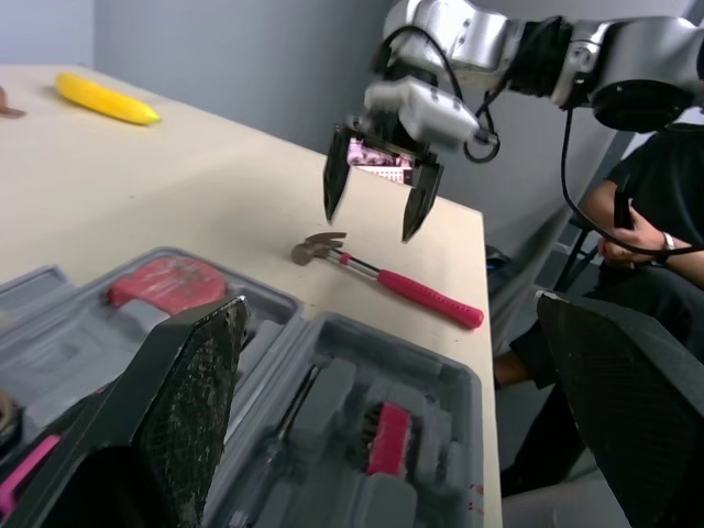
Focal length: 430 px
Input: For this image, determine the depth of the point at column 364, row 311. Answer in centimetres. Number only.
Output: 34.8
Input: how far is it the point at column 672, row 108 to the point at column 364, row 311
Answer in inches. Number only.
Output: 10.4
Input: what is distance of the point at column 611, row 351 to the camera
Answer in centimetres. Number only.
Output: 7.5
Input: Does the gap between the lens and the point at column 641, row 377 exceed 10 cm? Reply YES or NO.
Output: NO.
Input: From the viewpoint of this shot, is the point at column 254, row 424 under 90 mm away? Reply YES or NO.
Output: NO.
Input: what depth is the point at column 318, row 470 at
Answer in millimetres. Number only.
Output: 203
